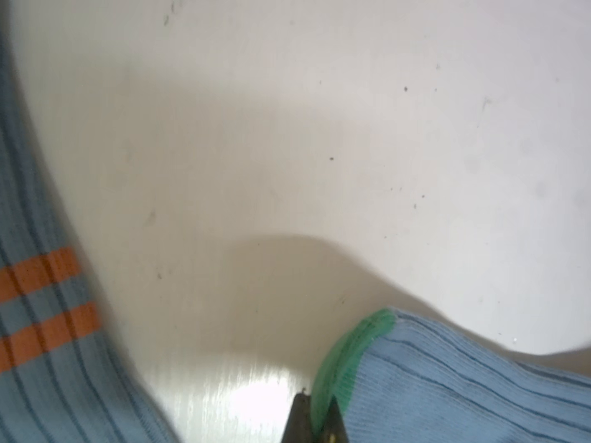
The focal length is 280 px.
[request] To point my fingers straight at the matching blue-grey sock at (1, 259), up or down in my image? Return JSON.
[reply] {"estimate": "up"}
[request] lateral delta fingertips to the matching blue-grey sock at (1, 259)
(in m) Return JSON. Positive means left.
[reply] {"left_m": 0.105}
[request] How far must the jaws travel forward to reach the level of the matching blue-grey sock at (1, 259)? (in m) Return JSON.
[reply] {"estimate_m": 0.020}
